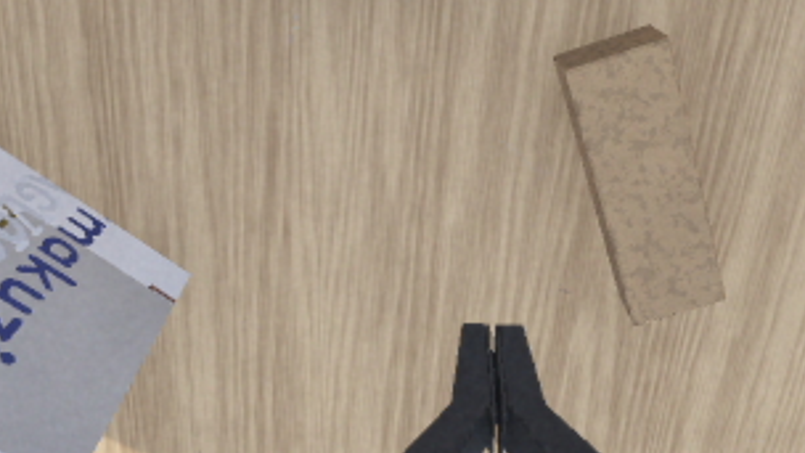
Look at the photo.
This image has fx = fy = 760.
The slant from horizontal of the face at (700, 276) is 0 degrees.
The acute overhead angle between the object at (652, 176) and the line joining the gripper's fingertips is 71 degrees.
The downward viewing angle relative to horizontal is 65 degrees.
